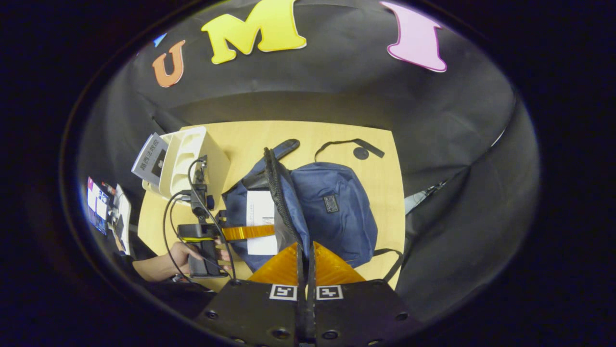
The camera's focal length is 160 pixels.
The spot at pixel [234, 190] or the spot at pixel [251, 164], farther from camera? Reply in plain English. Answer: In this photo, of the spot at pixel [234, 190] and the spot at pixel [251, 164], the more distant one is the spot at pixel [251, 164].
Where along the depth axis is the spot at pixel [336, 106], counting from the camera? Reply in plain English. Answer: The spot at pixel [336, 106] appears at a camera distance of 49.1 cm.
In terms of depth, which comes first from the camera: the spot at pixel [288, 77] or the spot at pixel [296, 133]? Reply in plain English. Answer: For the spot at pixel [288, 77] versus the spot at pixel [296, 133], closer to the camera is the spot at pixel [288, 77].
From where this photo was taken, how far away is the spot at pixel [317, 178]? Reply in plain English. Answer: Looking through the camera, the spot at pixel [317, 178] is about 44.1 cm away.
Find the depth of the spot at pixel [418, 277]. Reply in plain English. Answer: The range from the camera to the spot at pixel [418, 277] is 44.7 cm.
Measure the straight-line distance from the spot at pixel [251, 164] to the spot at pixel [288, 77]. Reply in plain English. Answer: The Euclidean distance from the spot at pixel [251, 164] to the spot at pixel [288, 77] measures 37.0 cm.
